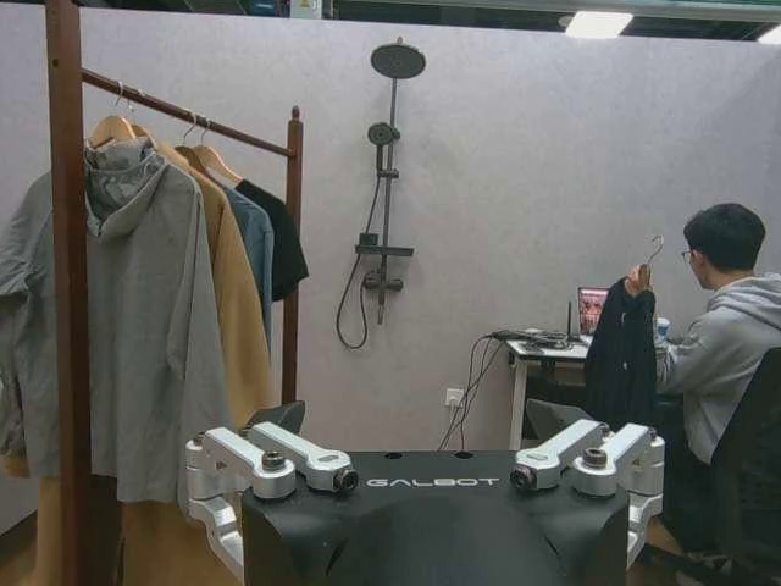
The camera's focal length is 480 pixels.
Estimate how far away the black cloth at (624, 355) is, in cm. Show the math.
Actual span ≈ 20.0 cm
Edge pixels: (587, 355), (654, 355)
Apparent span = 654 - 587 = 67 px
Distance = focal length · actual span / apparent span = 480 · 20.0 / 67 = 143.3 cm
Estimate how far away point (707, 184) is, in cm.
233.8
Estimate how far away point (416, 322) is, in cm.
243.3
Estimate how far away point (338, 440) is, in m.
2.48
